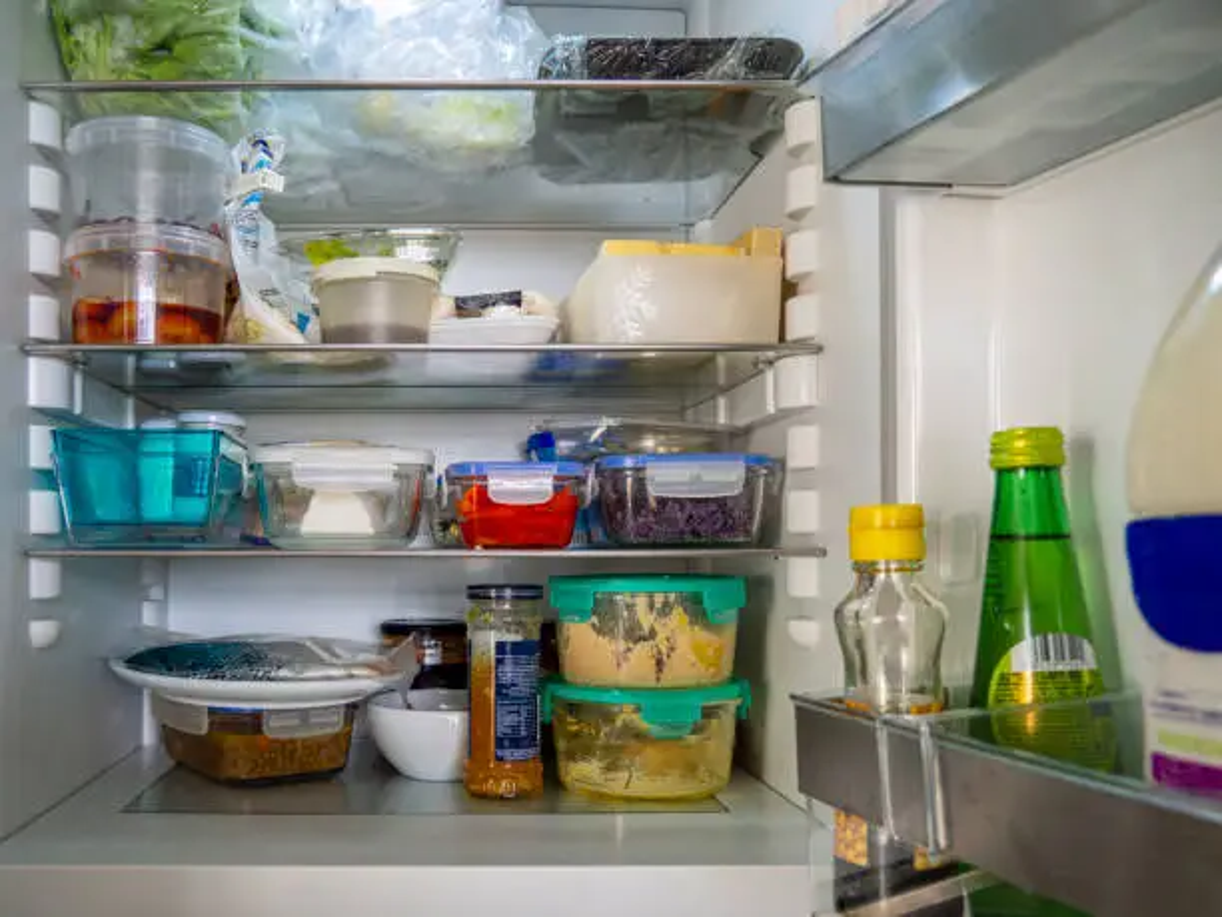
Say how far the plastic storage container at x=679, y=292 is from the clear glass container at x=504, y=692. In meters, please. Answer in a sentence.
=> The straight-line distance between the plastic storage container at x=679, y=292 and the clear glass container at x=504, y=692 is 0.300 meters.
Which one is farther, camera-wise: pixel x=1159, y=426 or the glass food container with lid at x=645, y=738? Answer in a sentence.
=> Looking at pixel x=1159, y=426 and the glass food container with lid at x=645, y=738, the one further back is the glass food container with lid at x=645, y=738.
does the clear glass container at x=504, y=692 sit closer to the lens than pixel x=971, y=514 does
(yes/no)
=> no
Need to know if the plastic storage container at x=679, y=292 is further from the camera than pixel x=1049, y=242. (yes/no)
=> yes
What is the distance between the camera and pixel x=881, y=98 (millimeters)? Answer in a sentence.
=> Seen from the camera, pixel x=881, y=98 lies at a depth of 837 millimeters.
